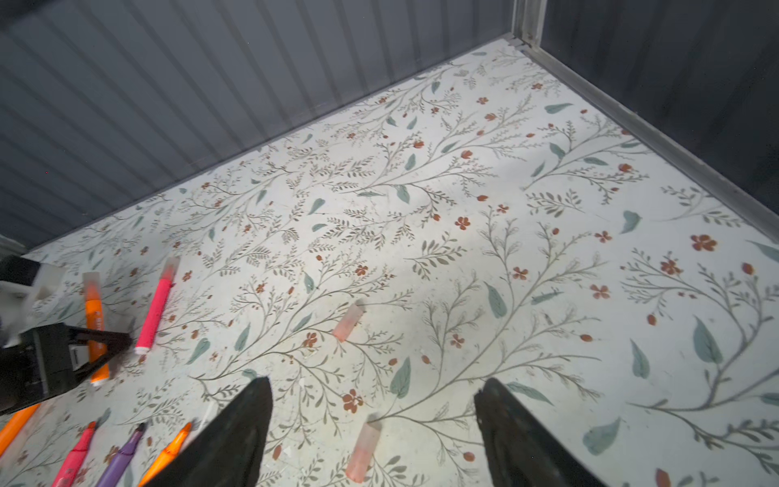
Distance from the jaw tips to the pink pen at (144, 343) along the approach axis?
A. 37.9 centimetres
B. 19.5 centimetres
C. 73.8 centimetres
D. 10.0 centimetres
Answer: B
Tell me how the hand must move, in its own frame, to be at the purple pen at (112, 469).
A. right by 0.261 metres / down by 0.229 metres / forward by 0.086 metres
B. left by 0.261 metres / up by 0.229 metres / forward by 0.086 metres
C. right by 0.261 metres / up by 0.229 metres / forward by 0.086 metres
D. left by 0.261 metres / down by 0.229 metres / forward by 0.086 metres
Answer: D
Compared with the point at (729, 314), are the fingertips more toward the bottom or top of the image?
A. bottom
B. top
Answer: A
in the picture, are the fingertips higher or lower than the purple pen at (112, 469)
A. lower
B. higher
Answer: B
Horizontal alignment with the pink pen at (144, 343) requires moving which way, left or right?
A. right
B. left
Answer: B
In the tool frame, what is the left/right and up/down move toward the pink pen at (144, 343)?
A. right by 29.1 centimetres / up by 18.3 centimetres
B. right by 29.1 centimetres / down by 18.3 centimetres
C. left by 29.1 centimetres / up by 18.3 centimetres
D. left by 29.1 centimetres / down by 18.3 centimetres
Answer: D
